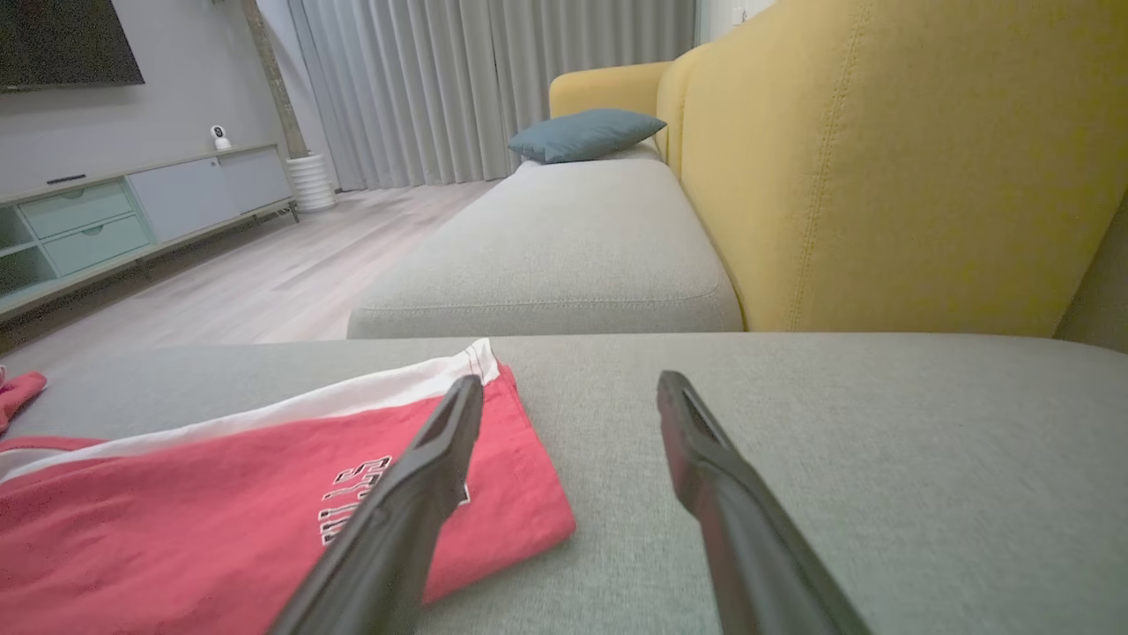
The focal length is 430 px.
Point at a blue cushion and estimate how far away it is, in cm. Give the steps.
Pixel: (585, 135)
Endpoints: (515, 152), (659, 119)
Span in the image = sqrt((659 - 515)^2 + (152 - 119)^2) = 148 px
Actual span ≈ 55.4 cm
Distance from the camera = focal length * actual span / span in the image = 430 * 55.4 / 148 = 161.0 cm
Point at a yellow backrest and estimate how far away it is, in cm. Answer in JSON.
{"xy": [906, 126], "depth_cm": 35.9}
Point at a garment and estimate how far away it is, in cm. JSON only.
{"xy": [170, 527], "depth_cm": 18.1}
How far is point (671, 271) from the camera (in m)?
0.58
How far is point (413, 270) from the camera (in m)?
0.65
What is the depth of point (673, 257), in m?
0.61
